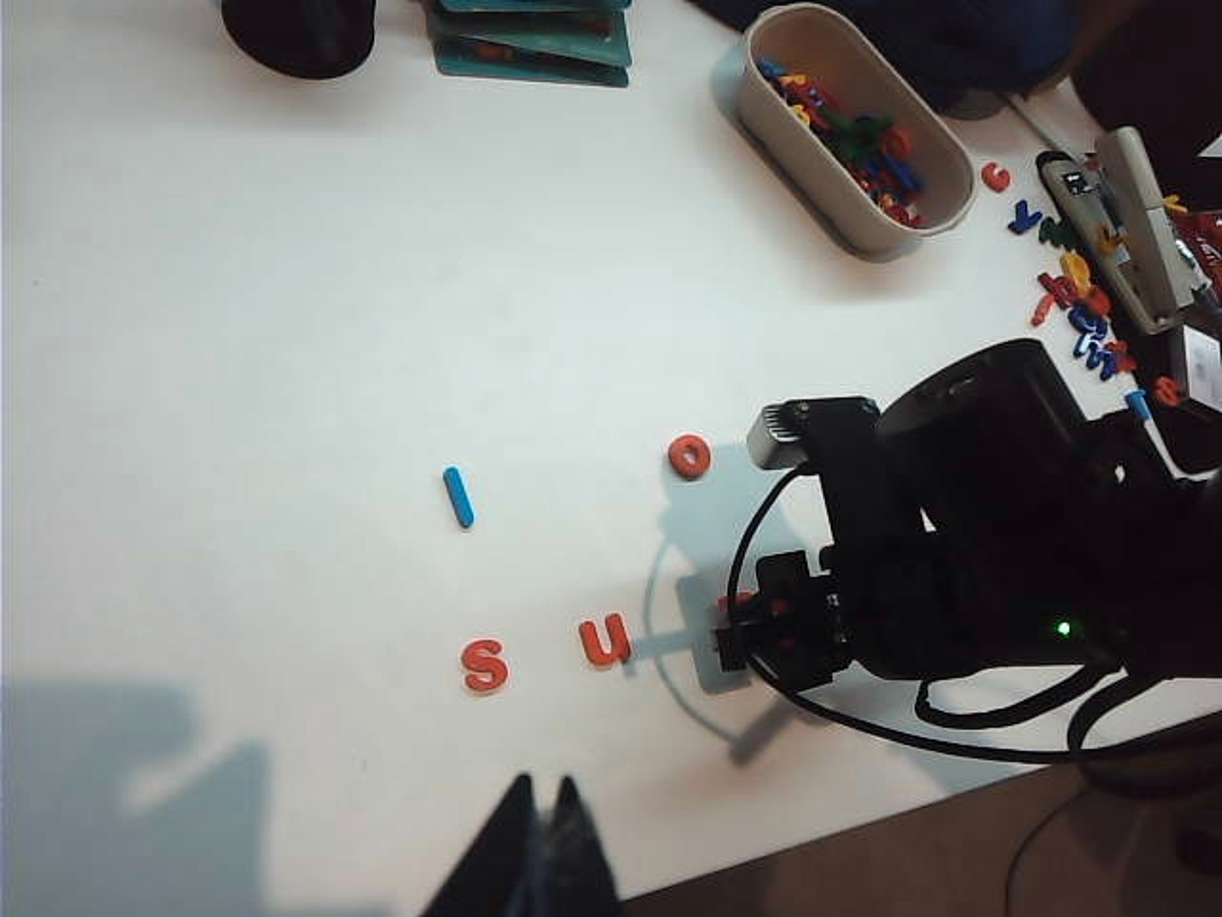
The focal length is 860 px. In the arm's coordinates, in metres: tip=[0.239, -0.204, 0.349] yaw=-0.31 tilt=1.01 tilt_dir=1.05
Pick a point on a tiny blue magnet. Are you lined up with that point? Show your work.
Tiny blue magnet: at (451, 476)
Going straight down, the gripper lands at: (355, 873)
Offset right in the picture: about 0.017 m
Offset up in the picture: about 0.181 m
Picture right, in the arm's axes = (cos(yaw), sin(yaw)) = (cos(-0.31), sin(-0.31)) = (0.952, -0.305)
Picture up, in the arm's axes = (-sin(yaw), cos(yaw)) = (0.305, 0.952)
Move = offset right * picture right + offset up * picture up = 0.017 * (0.952, -0.305) + 0.181 * (0.305, 0.952) = (0.071, 0.167) m
Goal = tip + move = (0.239, -0.204) + (0.071, 0.167) = (0.310, -0.037) m
Distance to move = sqrt(0.071^2 + 0.167^2) = 0.181 m
Lined up (within 0.02 m)? 0.181 >= 0.02, so no
